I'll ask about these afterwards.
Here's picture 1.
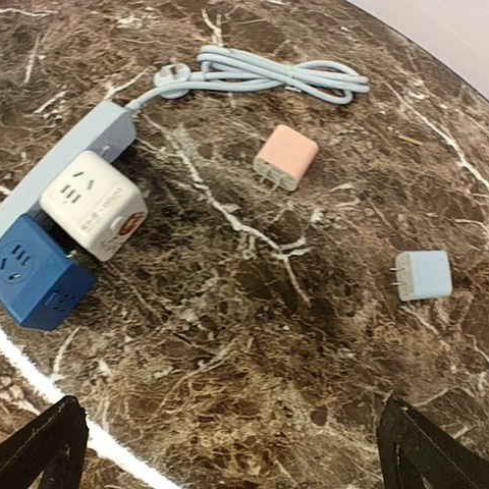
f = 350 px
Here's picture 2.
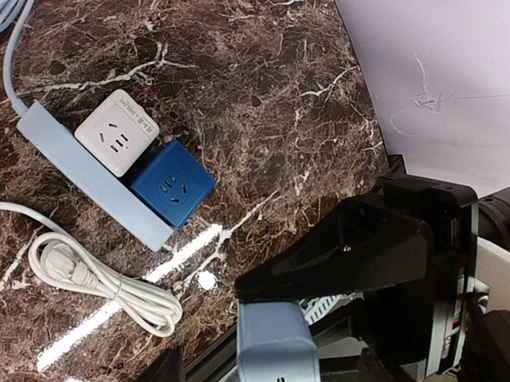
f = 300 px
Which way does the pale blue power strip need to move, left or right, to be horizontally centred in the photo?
Right.
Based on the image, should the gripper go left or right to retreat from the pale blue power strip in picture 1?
Right.
